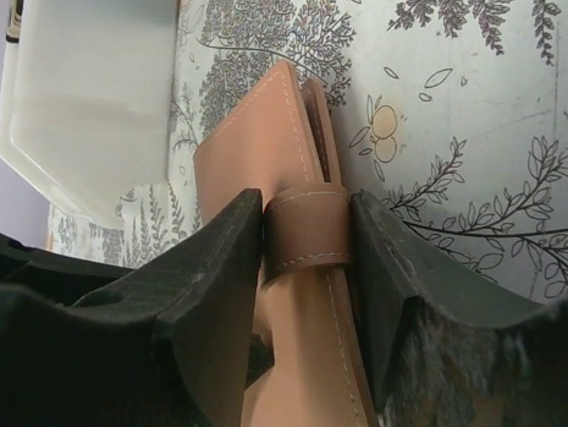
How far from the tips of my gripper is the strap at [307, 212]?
1.6 cm
